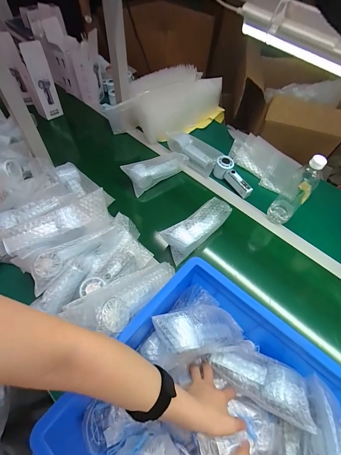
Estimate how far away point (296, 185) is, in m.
0.583
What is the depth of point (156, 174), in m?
0.721
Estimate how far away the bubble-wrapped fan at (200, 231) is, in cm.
61.7
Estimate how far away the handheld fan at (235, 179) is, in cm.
74.7
